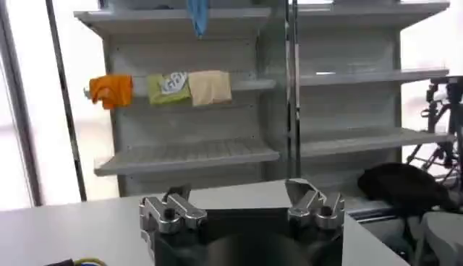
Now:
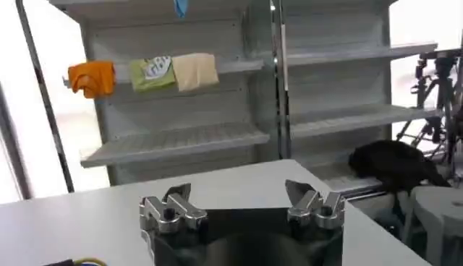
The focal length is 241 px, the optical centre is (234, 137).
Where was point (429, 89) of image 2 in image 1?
[440, 114]
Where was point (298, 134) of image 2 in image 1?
[308, 153]
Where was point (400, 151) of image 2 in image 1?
[410, 174]
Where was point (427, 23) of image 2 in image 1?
[438, 49]
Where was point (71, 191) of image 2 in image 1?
[84, 200]
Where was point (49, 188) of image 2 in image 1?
[62, 195]
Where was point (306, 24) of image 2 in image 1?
[318, 47]
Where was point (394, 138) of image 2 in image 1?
[404, 161]
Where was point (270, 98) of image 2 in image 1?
[282, 117]
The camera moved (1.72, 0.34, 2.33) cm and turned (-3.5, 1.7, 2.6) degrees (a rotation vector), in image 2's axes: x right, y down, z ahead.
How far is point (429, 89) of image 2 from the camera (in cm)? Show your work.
Match in image 1: (440, 114)
Lens distortion: small
Corrected for the turn = (440, 114) rotated by (3.5, -1.7, -2.6) degrees = (428, 91)
Parallax in y = 91 - 89 = 2 px, too small to triangulate
Depth by eye ≈ 163.0 cm
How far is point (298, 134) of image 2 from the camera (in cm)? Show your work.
Match in image 1: (308, 153)
Lens distortion: small
Corrected for the turn = (308, 153) rotated by (3.5, -1.7, -2.6) degrees = (300, 135)
Parallax in x = 300 - 298 = 2 px, too small to triangulate
Depth by eye ≈ 123.2 cm
